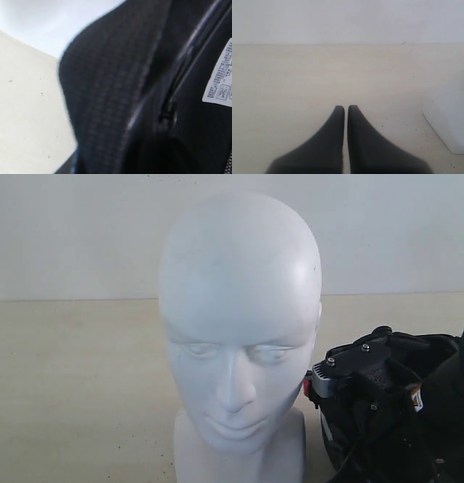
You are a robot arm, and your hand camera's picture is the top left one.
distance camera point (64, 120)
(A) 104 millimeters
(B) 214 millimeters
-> B
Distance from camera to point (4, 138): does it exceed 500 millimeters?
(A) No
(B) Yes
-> A
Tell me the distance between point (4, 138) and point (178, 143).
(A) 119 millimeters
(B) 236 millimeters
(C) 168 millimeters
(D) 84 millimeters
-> C
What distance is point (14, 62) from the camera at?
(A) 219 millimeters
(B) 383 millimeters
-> A
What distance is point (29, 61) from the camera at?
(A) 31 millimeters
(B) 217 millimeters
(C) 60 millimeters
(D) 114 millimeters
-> B
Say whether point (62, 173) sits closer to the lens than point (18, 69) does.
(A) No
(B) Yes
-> B
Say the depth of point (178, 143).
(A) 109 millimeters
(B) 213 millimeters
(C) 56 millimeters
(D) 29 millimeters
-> A
